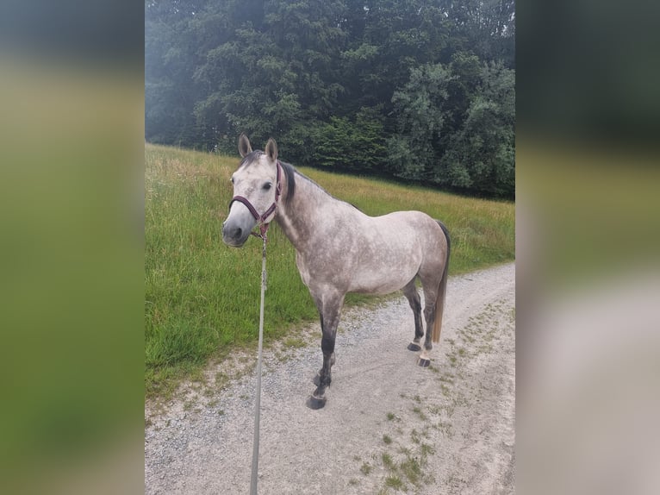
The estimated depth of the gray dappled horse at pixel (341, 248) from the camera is 2.7 meters.
